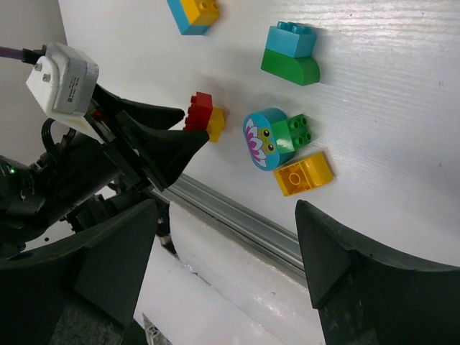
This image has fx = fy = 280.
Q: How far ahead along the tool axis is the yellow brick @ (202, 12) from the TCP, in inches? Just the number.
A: 9.3
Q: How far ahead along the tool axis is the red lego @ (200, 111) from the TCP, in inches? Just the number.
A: 7.2
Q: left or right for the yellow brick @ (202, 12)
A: left
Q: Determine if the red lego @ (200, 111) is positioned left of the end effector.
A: yes
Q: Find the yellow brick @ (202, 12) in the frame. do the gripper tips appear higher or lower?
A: lower
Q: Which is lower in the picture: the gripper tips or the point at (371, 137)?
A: the gripper tips
